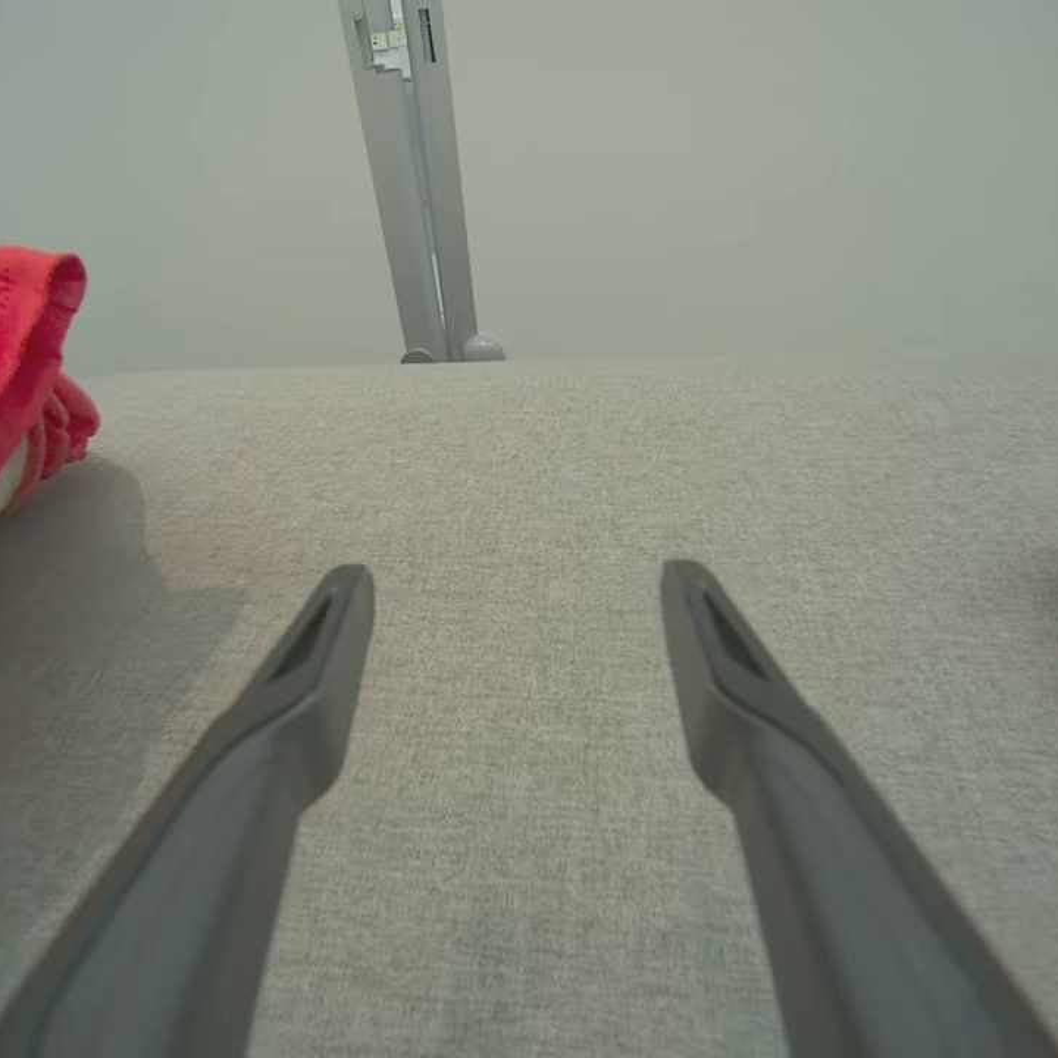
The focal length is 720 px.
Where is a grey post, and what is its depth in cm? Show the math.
Location: (420, 177)
Edges: (374, 188), (461, 173)
Span in pixels = √((461 − 374)² + (188 − 173)²) = 88 px
Physical span ≈ 7.0 cm
Distance = focal length × physical span / span in pixels = 720 × 7.0 / 88 = 57.3 cm
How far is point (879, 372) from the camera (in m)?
0.311
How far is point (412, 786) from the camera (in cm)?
17.6
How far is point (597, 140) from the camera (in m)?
0.523
